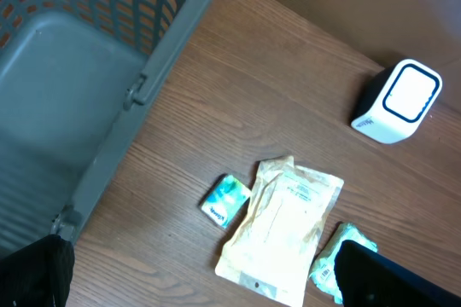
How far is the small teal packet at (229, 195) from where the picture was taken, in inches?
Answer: About 17 in.
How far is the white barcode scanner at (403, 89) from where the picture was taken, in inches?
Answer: About 18 in.
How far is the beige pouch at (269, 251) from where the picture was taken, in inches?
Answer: About 17 in.
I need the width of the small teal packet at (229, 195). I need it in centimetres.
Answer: About 5 cm.
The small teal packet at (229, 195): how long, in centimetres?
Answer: About 7 cm.
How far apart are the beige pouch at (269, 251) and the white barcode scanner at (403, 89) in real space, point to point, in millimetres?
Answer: About 349 mm.
